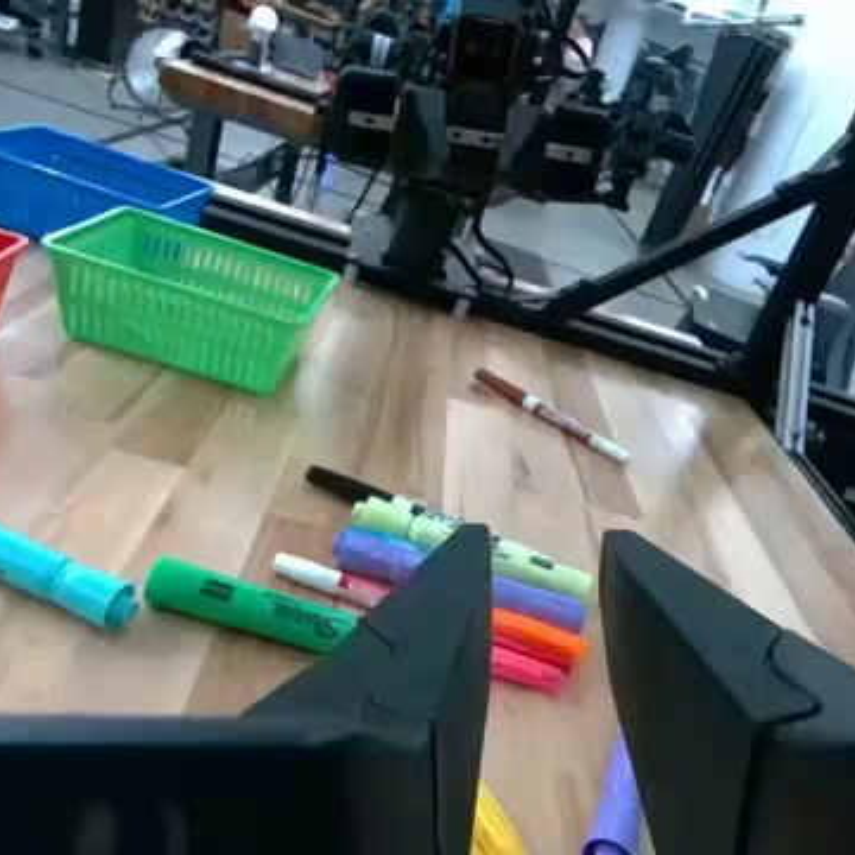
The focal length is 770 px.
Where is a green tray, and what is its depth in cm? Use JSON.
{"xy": [176, 295], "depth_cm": 44.1}
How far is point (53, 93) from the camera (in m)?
3.475
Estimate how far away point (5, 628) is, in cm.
27.8
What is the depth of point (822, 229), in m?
0.724
